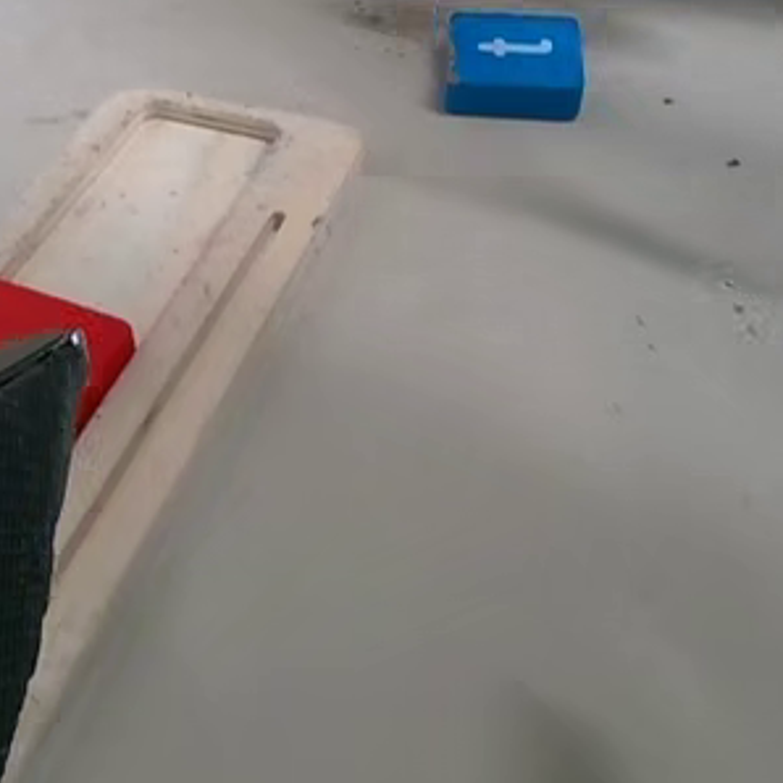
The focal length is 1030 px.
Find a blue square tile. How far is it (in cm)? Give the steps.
Pixel: (516, 64)
Opposite edges: (448, 62), (585, 69)
Apparent size = √((585 − 448)² + (69 − 62)²) = 137 px
Physical size ≈ 3.1 cm
Depth = focal length × physical size / apparent size = 1030 × 3.1 / 137 = 23.3 cm
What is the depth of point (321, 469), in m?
0.17
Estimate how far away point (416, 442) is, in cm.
17.2
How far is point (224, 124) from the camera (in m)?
0.23
